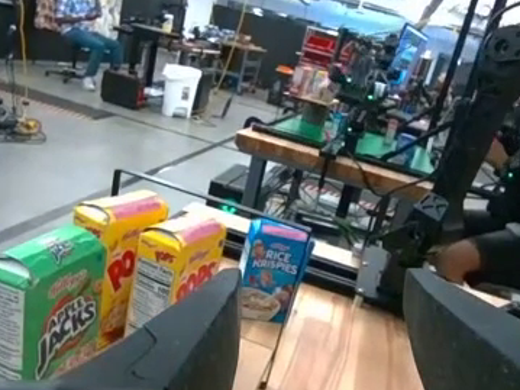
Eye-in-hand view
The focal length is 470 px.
The green cereal box at pixel <38, 305> lies ahead of the gripper tips, along the gripper axis, by 6.0 inches.
Per the wrist feed, pointing the jaws at the green cereal box at pixel <38, 305> needs a move down.
The gripper's remaining advance to be level with the yellow cereal box at pixel <115, 218> is 10.2 inches.
To be in line with the green cereal box at pixel <38, 305>, the fingertips should slide 6.5 inches to the left.
